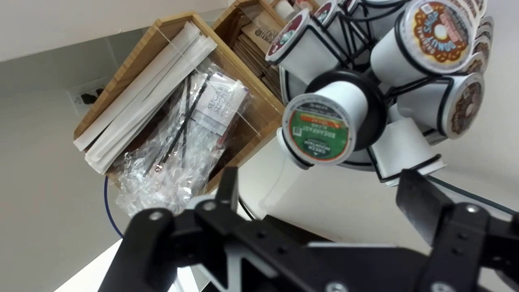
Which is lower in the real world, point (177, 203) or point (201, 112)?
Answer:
point (201, 112)
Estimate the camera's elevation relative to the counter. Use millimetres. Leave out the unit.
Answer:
536
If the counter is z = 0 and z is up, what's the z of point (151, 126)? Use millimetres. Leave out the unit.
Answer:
359
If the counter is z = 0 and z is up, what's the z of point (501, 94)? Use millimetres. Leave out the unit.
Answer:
0
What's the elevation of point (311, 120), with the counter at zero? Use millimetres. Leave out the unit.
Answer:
382
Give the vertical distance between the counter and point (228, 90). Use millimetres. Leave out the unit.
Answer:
303
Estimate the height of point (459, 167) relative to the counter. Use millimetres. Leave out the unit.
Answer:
0
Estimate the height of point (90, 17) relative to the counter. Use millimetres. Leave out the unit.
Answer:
358
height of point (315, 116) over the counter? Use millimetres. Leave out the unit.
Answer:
382
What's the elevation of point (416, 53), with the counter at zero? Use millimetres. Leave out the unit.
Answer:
340
